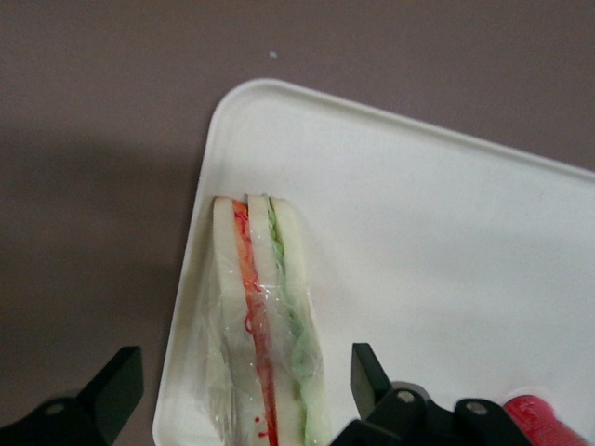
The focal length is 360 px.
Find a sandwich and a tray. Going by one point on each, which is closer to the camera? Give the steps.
Sandwich: pixel (265, 357), depth ≈ 16.3 cm
Tray: pixel (449, 241), depth ≈ 25.5 cm
Compare the depths: 16.3 < 25.5
Closer: sandwich
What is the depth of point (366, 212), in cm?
24.2
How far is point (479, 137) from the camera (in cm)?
24.4
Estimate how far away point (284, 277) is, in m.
0.185
